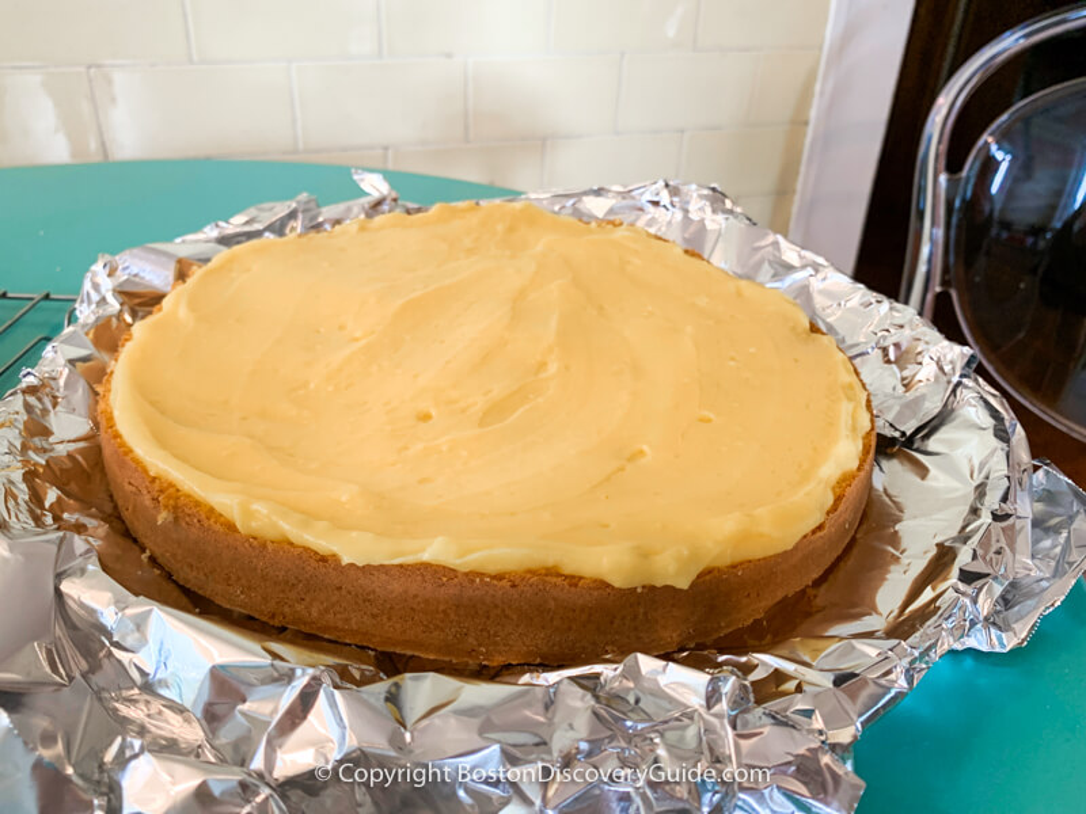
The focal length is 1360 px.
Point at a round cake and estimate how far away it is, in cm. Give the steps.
Position in the image: (485, 436)
Edge pixels: (99, 419), (870, 457)
Span in the image = sqrt((870 - 99)**2 + (457 - 419)**2) = 772 px
Actual span ~ 22.5 cm
Distance from the camera = focal length * actual span / span in the image = 1360 * 22.5 / 772 = 39.6 cm
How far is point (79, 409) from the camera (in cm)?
44.5
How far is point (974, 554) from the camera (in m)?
0.398
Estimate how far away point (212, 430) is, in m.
0.395
